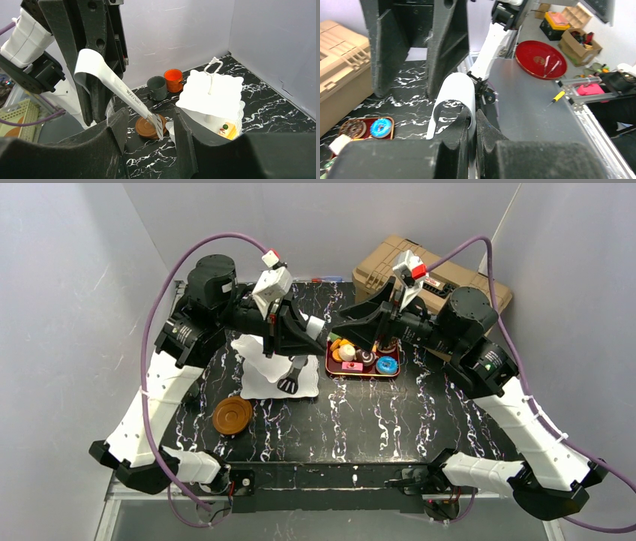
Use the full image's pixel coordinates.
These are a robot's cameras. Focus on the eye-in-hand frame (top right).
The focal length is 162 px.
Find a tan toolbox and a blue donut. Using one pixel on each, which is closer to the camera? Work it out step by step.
Tan toolbox: pixel (338, 71), depth ~ 46.9 cm
Blue donut: pixel (381, 127), depth ~ 55.5 cm
Depths: 46.9 < 55.5
Closer: tan toolbox
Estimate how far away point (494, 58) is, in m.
0.546
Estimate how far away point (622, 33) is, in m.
1.800
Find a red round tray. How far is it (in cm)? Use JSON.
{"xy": [540, 60], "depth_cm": 91.7}
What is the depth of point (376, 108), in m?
0.619
